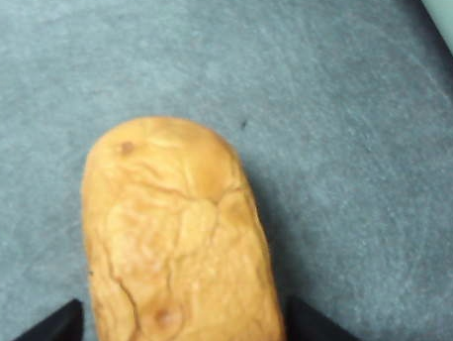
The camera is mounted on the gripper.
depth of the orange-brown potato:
0.101 metres
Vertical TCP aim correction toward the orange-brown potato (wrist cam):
up
